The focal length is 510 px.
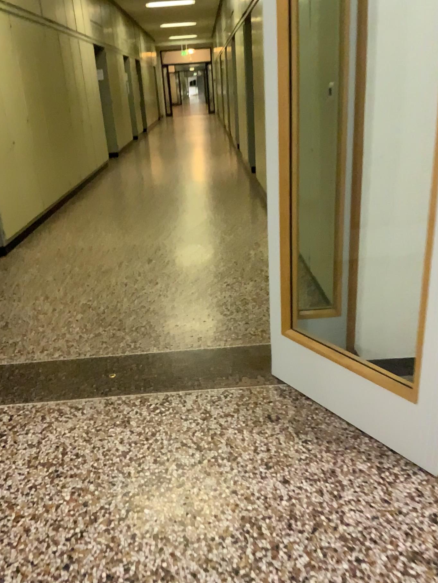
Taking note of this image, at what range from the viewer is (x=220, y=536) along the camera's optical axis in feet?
5.60

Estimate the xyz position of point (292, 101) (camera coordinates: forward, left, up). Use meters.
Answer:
(2.23, -0.32, 0.83)

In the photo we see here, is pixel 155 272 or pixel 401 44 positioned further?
pixel 155 272

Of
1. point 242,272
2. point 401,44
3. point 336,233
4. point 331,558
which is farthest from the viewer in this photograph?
point 242,272

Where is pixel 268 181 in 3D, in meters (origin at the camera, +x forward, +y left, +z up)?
(2.18, -0.21, 0.47)

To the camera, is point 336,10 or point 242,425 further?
point 336,10

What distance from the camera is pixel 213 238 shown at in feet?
16.0

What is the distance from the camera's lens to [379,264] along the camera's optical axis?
2328mm

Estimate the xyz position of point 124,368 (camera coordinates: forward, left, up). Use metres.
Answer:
(2.76, 0.51, -0.41)

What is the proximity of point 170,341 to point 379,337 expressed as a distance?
3.90ft

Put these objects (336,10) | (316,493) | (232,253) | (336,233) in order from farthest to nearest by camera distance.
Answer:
(232,253) → (336,10) → (336,233) → (316,493)

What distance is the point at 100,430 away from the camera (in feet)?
7.42

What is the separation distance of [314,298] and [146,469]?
1.56 metres

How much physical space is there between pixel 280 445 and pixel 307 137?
6.41 feet

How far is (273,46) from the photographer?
2.00 m

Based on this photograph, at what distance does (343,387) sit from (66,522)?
118cm

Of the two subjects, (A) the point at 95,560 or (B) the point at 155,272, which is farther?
(B) the point at 155,272

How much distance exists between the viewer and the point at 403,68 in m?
2.01

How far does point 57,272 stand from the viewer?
14.1 feet

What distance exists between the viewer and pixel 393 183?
2205 mm

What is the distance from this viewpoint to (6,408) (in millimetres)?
2458

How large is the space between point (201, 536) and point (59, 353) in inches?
62.3

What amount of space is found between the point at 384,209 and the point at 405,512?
1.21 meters
